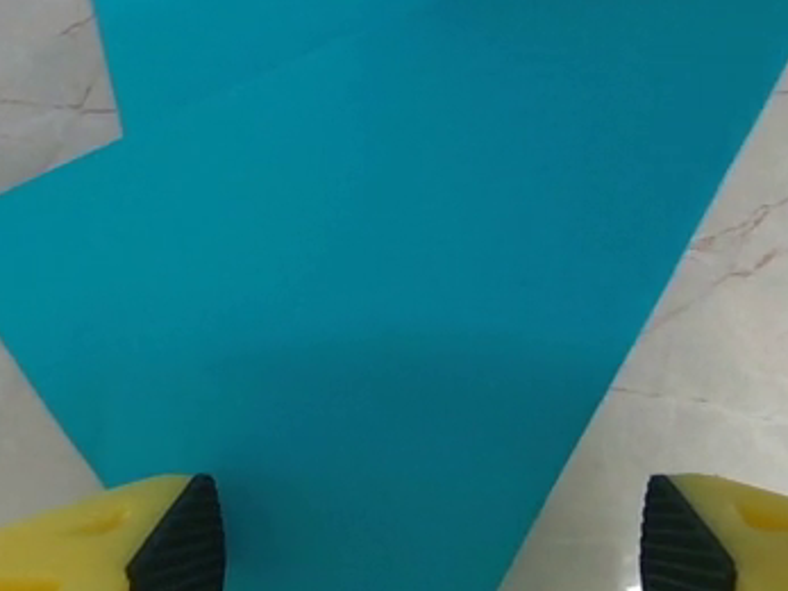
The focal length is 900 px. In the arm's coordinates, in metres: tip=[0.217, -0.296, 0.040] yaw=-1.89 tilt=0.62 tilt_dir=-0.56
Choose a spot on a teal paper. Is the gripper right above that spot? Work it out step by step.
Teal paper: at (362, 267)
Spot straight below the gripper: (400, 484)
Gap right in the image ≈ -0.005 m
Gap up in the image ≈ 0.028 m
Image right, in the arm's axes = (cos(yaw), sin(yaw)) = (cos(-1.89), sin(-1.89)) = (-0.314, -0.949)
Image up, in the arm's axes = (-sin(yaw), cos(yaw)) = (0.949, -0.314)
Move = gap right × image right + gap up × image up = -0.005 × (-0.314, -0.949) + 0.028 × (0.949, -0.314) = (0.028, -0.004) m
Target = tip + move = (0.217, -0.296) + (0.028, -0.004) = (0.245, -0.300) m
Distance to move = √(0.028² + (-0.004)²) = 0.028 m
Lined up (within 0.02 m)? 0.028 ≥ 0.02, so no
